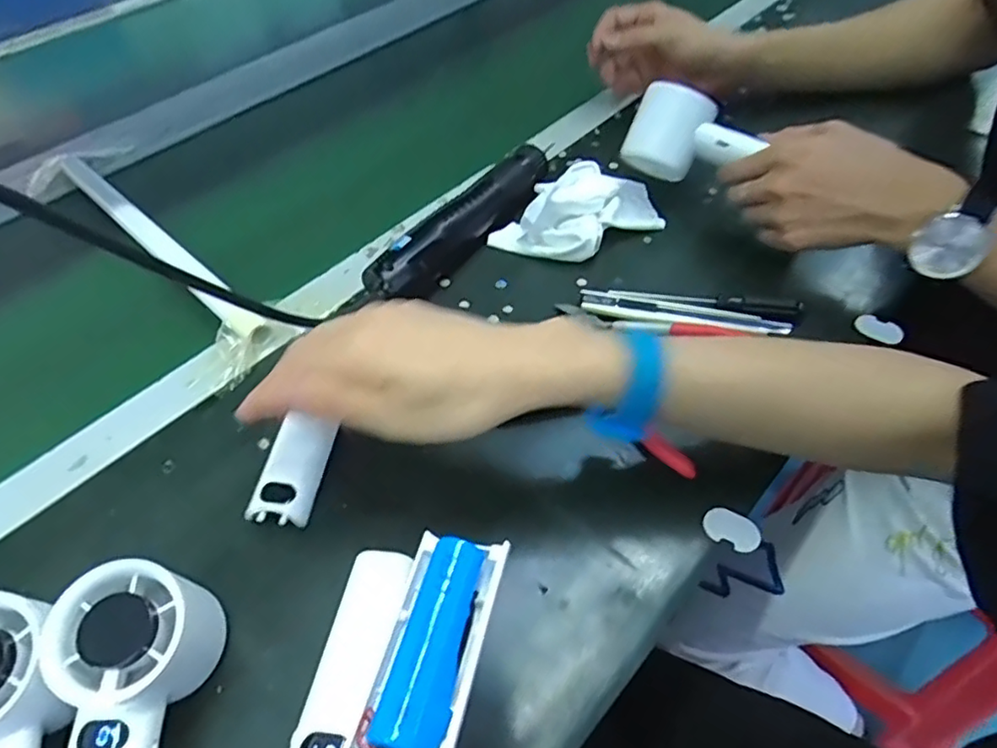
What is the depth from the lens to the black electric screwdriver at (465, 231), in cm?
48.1
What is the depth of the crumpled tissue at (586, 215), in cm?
48.7
